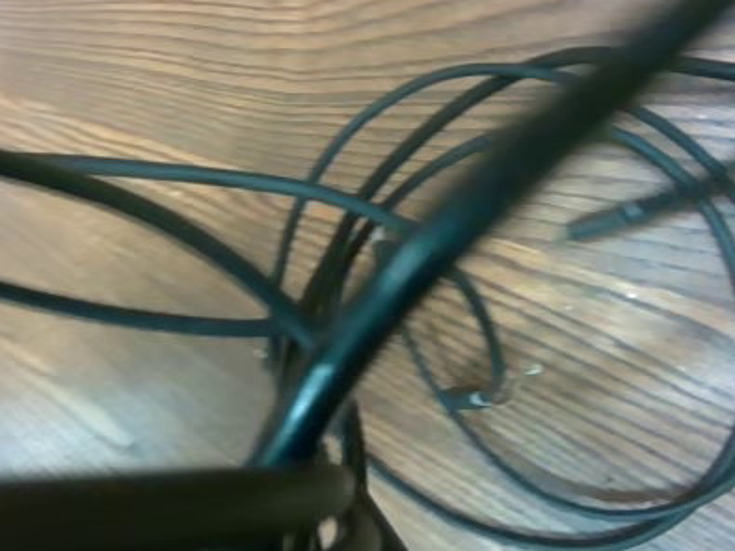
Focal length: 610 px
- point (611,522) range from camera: 19.7 centimetres
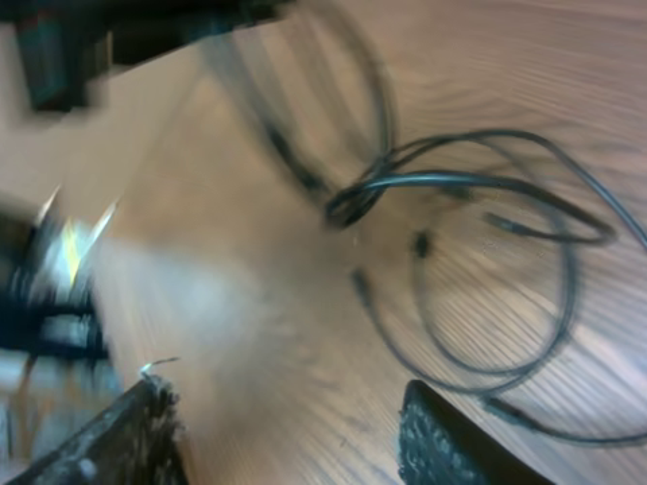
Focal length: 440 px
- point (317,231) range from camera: 46.9 centimetres
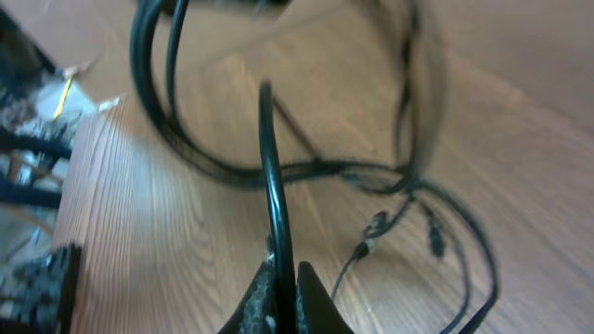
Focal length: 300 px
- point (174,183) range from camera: 52.3 centimetres
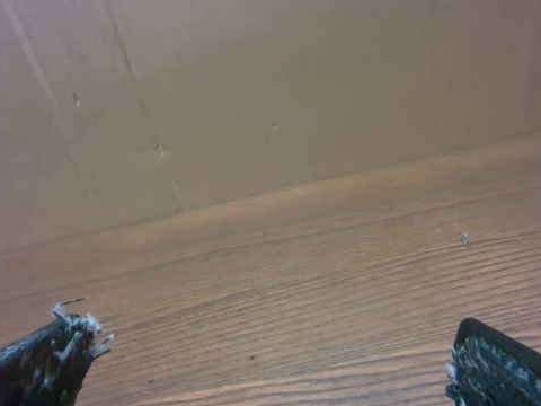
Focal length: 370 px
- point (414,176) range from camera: 56.0 centimetres
